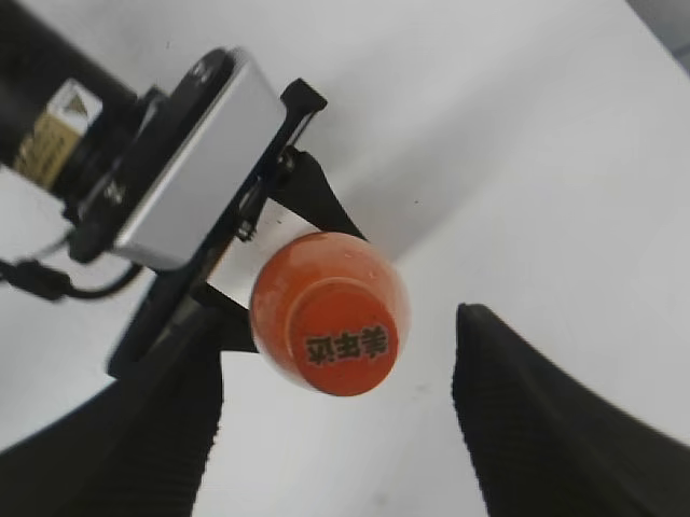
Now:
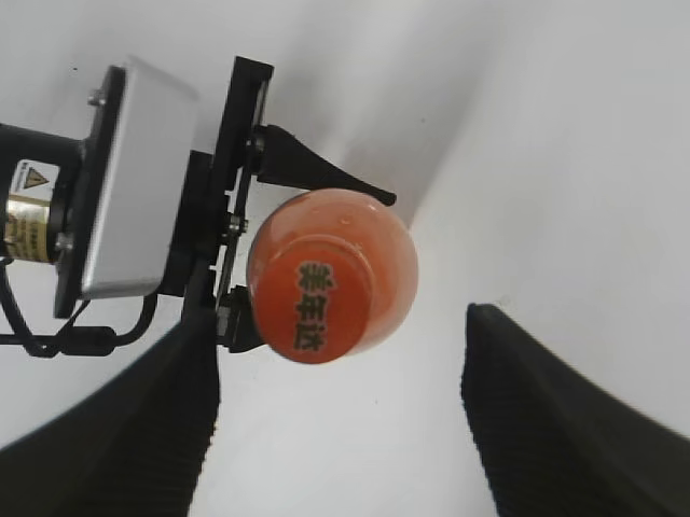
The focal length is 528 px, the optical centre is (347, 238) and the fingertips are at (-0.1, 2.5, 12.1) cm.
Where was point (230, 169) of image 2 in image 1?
[255, 175]
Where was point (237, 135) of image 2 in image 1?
[274, 149]
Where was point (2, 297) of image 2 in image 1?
out of view
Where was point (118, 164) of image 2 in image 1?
[197, 144]
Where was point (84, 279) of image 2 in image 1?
[121, 235]
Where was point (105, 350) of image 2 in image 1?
[53, 295]
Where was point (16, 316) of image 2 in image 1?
out of view
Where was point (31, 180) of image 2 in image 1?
[73, 107]
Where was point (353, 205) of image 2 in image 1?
[377, 261]
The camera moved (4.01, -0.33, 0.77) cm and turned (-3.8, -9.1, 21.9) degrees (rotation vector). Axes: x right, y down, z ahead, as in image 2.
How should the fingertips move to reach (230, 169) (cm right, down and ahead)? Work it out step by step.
Match in image 1: (255, 175)
Lens distortion: small
With the camera's turn undone = (255, 175) rotated by (3.8, 9.1, -21.9) degrees = (314, 164)
Disparity in x = 314 - 230 = 84 px
Pixels from centre = 314 - 347 = -33 px
Depth = (focal length × move right - pixels from centre × move ahead) / disparity = (528 × 4.01 - (-33) × 0.77) / 84 = (2117.28 - (-25.41)) / 84 = 2142.69 / 84 = 25.5 cm
Right of the camera = (x - centre x) × depth / focal length = (230 - 347) × 25.5 / 528 = -5.7 cm
Down from the camera = (y - centre y) × depth / focal length = (169 - 238) × 25.5 / 528 = -3.3 cm
Offset = (right, down, depth) - fingertips = (-5.7, -3.3, 25.5) - (-0.1, 2.5, 12.1) = (-5.6, -5.8, 13.4) cm
Between the fingers? no
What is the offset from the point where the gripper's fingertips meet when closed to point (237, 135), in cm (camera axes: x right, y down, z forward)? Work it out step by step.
Match in image 1: (274, 149)
Lens distortion: small
With the camera's turn undone = (274, 149) rotated by (3.8, 9.1, -21.9) degrees = (322, 133)
Disparity in x = 322 - 237 = 85 px
Pixels from centre = 322 - 347 = -25 px
Depth = (focal length × move right - pixels from centre × move ahead) / disparity = (528 × 4.01 - (-25) × 0.77) / 85 = (2117.28 - (-19.25)) / 85 = 2136.53 / 85 = 25.1 cm
Right of the camera = (x - centre x) × depth / focal length = (237 - 347) × 25.1 / 528 = -5.2 cm
Down from the camera = (y - centre y) × depth / focal length = (135 - 238) × 25.1 / 528 = -4.9 cm
Offset = (right, down, depth) - fingertips = (-5.2, -4.9, 25.1) - (-0.1, 2.5, 12.1) = (-5.1, -7.4, 13.0) cm
Between the fingers? no
